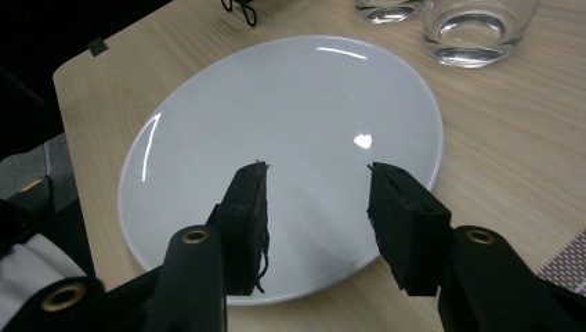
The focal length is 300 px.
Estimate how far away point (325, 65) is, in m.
0.229
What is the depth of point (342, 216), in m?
0.161
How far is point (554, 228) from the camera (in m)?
0.138
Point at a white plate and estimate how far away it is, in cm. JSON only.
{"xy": [289, 104], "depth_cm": 22.4}
